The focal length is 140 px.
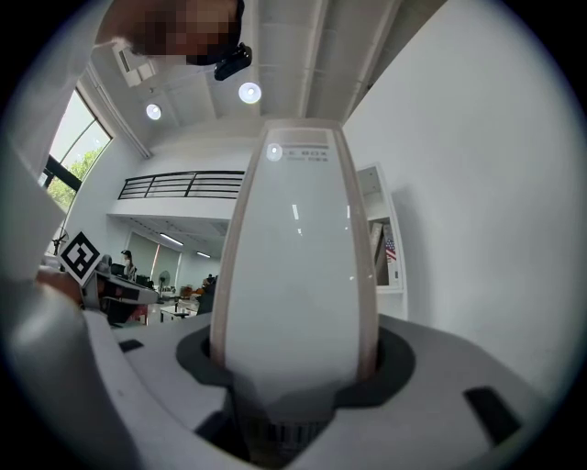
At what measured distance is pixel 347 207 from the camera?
81 mm

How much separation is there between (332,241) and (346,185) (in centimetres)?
4.1

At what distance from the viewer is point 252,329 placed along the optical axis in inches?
2.39

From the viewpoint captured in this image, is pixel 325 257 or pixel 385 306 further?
pixel 385 306

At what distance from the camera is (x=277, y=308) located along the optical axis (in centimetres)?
6.4

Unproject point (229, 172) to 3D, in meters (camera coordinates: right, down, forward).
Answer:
(-1.595, -1.607, 3.127)

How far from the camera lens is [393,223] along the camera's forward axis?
50.9cm

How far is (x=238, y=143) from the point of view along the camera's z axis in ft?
11.27

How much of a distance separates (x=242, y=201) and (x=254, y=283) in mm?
52

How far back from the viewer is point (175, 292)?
5.23m

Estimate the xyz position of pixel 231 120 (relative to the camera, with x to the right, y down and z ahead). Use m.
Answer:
(-2.051, -3.840, 3.602)

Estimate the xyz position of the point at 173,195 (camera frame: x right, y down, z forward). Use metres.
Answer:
(-3.028, -1.017, 2.803)

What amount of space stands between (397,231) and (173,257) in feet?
26.34

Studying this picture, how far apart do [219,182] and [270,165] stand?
367.0 cm

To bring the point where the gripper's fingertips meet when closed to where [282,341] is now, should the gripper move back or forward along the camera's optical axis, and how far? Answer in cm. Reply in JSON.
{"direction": "back", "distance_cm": 4.8}

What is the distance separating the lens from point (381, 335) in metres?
0.06

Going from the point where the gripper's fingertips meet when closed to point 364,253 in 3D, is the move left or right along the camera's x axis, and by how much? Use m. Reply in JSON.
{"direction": "right", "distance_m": 0.046}

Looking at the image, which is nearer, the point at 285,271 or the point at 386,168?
the point at 285,271

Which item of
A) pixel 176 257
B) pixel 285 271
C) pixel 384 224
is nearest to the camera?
pixel 285 271

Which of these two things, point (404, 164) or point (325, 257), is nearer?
point (325, 257)

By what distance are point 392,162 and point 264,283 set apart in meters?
1.05

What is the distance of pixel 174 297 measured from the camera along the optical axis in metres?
4.82

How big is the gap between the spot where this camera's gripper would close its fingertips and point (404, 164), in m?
0.93

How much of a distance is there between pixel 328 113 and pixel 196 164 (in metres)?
4.64

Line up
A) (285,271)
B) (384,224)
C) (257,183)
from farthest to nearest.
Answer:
1. (384,224)
2. (257,183)
3. (285,271)

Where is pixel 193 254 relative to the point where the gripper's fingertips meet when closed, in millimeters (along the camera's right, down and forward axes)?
(-4941, 870, 5848)

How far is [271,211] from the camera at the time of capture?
0.272 ft
